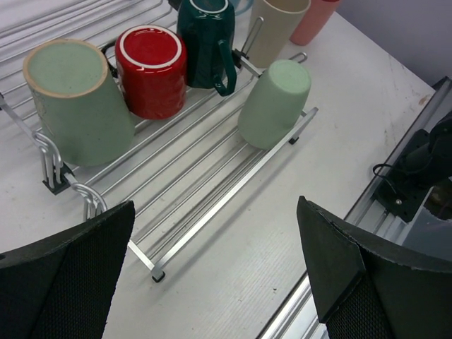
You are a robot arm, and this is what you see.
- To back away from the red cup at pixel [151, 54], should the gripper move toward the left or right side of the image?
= right
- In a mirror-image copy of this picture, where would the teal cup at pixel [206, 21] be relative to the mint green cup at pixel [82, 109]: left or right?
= left
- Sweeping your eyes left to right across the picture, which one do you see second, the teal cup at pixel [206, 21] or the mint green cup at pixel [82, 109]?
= the teal cup
